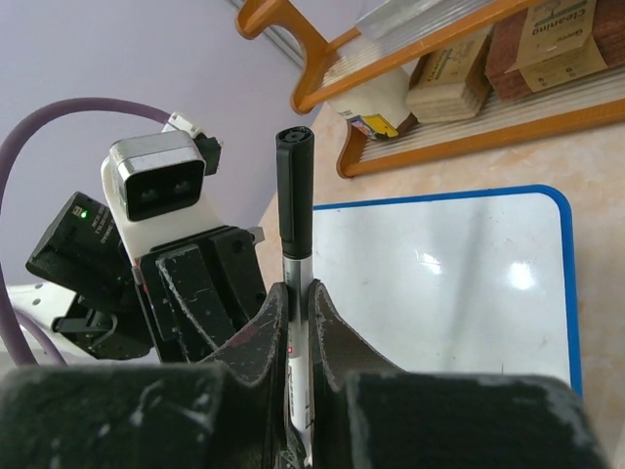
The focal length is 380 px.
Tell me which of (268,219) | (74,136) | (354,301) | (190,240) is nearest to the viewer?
(190,240)

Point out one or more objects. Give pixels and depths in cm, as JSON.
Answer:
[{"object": "shelf", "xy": [469, 140], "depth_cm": 50.5}]

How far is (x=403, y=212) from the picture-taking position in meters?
0.355

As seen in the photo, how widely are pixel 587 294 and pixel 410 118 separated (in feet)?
1.216

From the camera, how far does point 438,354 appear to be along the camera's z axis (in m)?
0.351

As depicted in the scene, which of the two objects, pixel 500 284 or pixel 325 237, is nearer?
pixel 500 284

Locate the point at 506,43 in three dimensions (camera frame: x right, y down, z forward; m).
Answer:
(0.238, -0.238, 0.464)

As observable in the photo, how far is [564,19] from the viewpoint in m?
0.411

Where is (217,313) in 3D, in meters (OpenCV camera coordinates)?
(-0.050, 0.039, 0.200)

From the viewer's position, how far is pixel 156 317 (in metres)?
0.203

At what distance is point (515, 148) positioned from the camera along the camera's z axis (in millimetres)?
475

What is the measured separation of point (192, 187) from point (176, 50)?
29.06 inches

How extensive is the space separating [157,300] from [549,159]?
0.438m

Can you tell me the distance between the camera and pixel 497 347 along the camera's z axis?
30.3 centimetres

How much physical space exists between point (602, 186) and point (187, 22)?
32.06 inches

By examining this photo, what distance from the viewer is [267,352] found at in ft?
0.278

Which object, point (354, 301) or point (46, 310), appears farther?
point (354, 301)

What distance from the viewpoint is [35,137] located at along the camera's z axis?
693 millimetres
